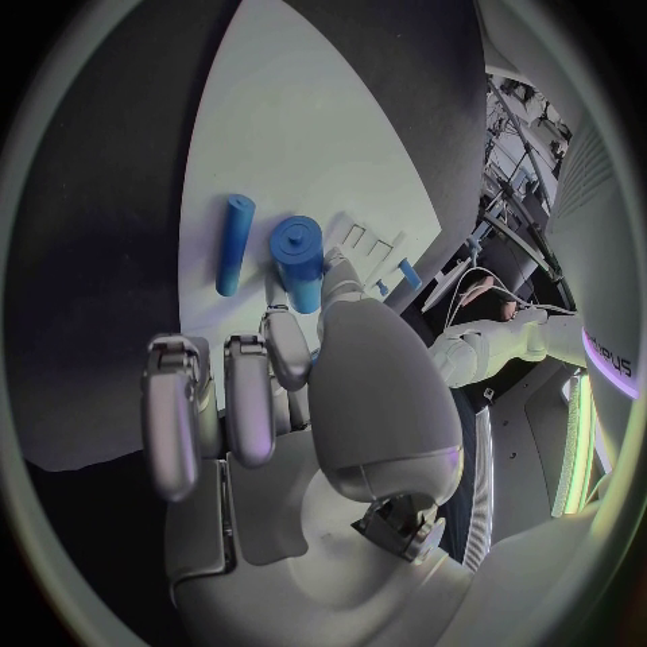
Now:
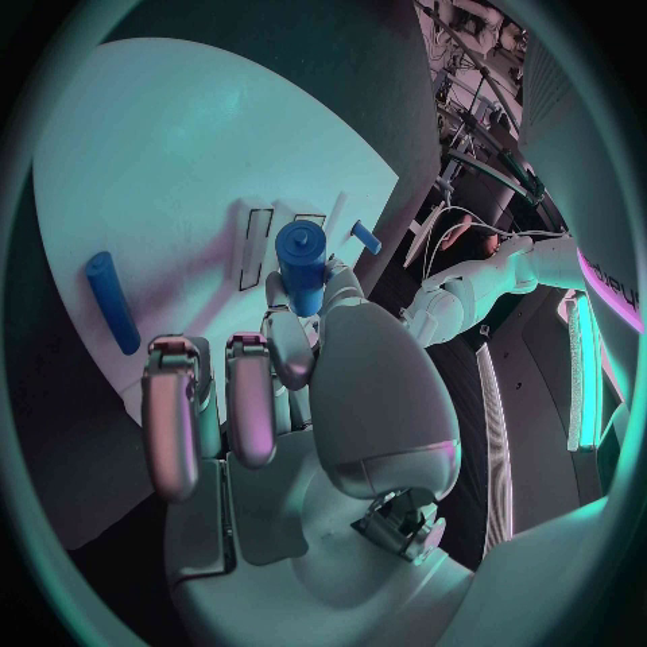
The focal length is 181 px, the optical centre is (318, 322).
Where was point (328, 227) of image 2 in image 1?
[388, 256]
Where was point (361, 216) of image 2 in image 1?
[409, 255]
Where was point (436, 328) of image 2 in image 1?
[452, 371]
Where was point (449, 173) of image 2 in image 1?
[480, 233]
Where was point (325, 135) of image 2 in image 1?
[406, 185]
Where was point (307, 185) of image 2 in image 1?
[385, 218]
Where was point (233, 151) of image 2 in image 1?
[355, 175]
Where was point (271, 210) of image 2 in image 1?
[364, 229]
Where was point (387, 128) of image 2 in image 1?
[444, 189]
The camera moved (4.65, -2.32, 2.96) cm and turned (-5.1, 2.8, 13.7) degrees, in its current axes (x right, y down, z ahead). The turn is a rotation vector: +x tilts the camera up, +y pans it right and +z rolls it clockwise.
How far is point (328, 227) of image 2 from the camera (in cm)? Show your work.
Same point in image 1: (388, 256)
Lens distortion: too large to triangulate
Estimated depth ≈ 19.3 cm
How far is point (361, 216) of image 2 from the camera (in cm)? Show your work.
Same point in image 1: (409, 255)
Lens distortion: too large to triangulate
Estimated depth ≈ 23.6 cm
